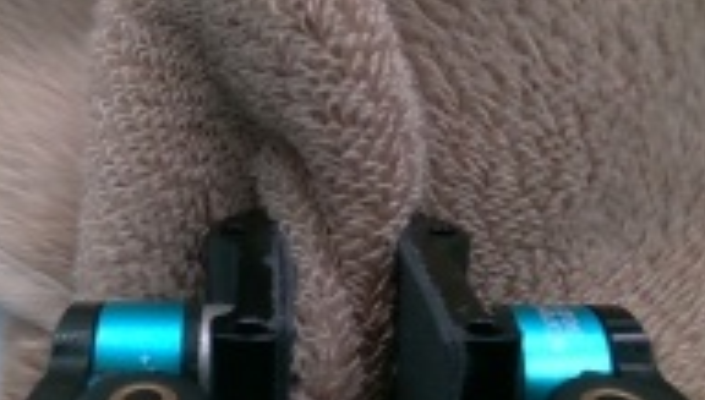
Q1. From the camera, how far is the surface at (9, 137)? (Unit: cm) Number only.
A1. 11.8

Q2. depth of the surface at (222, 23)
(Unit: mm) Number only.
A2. 97

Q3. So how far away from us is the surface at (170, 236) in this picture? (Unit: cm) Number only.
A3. 10.2

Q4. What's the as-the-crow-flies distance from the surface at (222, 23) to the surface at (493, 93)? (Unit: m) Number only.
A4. 0.046

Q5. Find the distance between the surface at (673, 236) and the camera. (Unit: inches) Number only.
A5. 5.4

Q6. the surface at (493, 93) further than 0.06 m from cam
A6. yes

